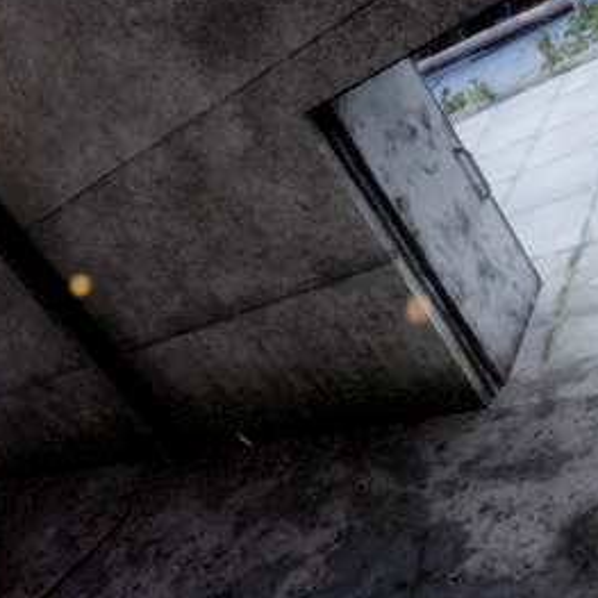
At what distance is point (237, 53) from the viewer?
399 cm

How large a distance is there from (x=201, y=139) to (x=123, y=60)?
67cm

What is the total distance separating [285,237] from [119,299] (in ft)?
5.95

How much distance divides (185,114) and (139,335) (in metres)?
2.20

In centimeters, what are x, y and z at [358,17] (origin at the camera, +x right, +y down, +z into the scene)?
(27, -138, 360)

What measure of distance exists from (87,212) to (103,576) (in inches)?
114

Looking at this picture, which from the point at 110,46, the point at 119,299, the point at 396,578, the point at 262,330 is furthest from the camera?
the point at 119,299

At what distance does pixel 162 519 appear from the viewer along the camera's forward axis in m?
5.94

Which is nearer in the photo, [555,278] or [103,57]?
[103,57]

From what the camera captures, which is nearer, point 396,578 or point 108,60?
point 396,578

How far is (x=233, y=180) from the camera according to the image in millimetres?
4534

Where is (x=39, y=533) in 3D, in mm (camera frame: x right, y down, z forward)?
(-2644, 2361, 7119)

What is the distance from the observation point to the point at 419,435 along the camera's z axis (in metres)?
4.94

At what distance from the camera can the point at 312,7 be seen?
12.0 feet

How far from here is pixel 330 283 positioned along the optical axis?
4697 millimetres

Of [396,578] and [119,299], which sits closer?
[396,578]

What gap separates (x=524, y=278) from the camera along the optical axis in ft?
18.0

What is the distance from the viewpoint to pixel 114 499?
22.3 feet

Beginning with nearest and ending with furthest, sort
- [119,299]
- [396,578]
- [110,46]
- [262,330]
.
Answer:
1. [396,578]
2. [110,46]
3. [262,330]
4. [119,299]

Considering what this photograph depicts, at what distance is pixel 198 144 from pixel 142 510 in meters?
3.43

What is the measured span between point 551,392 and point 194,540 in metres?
2.74

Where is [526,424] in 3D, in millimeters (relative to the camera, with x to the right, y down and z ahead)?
(1306, 733, 4450)

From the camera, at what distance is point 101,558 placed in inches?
235
